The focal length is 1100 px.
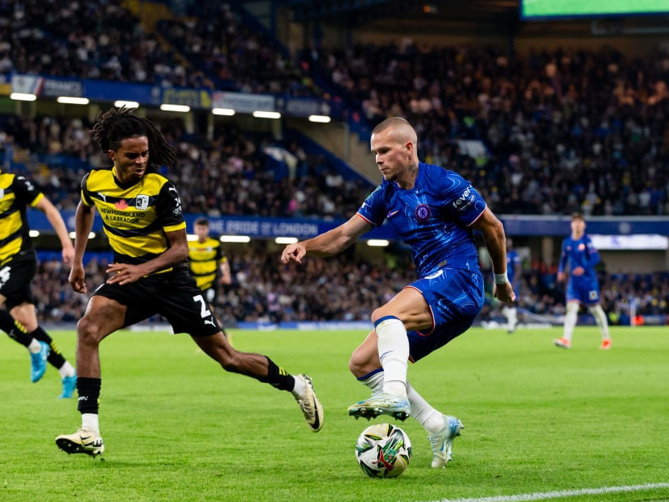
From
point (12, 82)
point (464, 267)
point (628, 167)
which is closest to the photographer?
point (464, 267)

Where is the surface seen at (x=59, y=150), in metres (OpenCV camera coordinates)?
(-10.36, -3.80, 41.72)

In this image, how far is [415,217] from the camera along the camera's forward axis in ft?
22.9

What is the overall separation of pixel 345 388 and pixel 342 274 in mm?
32057

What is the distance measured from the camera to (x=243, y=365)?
821 centimetres

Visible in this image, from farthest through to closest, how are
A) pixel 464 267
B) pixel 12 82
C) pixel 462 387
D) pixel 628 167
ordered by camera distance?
pixel 628 167 > pixel 12 82 > pixel 462 387 > pixel 464 267

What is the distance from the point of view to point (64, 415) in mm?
10308

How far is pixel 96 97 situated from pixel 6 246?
103 feet

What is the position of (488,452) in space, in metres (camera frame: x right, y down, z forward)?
(1.11, 1.46, 7.94)

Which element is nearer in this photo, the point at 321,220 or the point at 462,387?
the point at 462,387

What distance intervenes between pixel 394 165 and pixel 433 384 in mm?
7712

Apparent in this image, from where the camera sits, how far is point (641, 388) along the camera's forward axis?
44.3 feet

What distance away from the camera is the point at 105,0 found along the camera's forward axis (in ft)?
150

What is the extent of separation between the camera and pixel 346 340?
93.2 ft

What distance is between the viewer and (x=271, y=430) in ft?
30.7

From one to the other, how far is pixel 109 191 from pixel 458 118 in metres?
44.7

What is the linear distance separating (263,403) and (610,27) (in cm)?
3853

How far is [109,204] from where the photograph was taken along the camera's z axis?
7.79 m

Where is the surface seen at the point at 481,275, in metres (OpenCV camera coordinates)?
(0.96, 0.16, 7.15)

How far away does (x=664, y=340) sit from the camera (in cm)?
2762

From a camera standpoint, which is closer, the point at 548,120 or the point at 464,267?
the point at 464,267

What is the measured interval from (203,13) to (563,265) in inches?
1218
